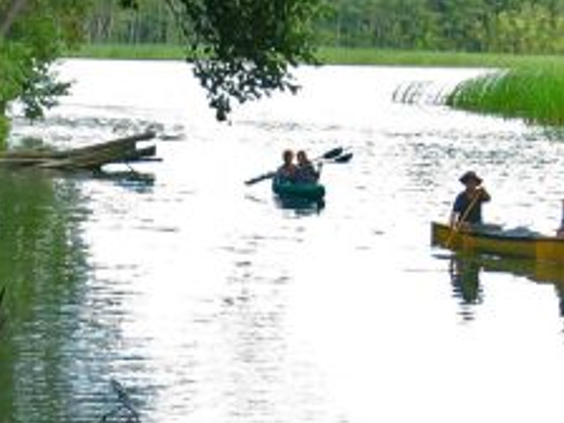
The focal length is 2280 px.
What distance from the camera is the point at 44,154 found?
40955 millimetres

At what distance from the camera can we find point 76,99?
7317cm

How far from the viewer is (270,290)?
2368 centimetres

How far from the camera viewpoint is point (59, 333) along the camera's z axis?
19507 mm

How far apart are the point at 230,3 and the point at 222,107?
665 millimetres

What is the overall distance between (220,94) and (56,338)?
708 cm

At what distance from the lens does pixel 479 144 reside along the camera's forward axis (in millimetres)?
49335

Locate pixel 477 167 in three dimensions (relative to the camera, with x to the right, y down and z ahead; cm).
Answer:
(364, -82, 4271)

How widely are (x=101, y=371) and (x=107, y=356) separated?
879 mm

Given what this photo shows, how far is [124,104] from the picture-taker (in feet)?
233

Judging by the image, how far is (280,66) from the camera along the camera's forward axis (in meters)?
12.4

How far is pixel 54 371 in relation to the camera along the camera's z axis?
1735 centimetres

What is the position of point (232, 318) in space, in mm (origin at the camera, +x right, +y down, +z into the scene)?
(-457, 996, 21227)

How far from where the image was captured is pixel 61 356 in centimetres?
1816

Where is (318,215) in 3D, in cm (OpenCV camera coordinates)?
(53, 6, 3306)
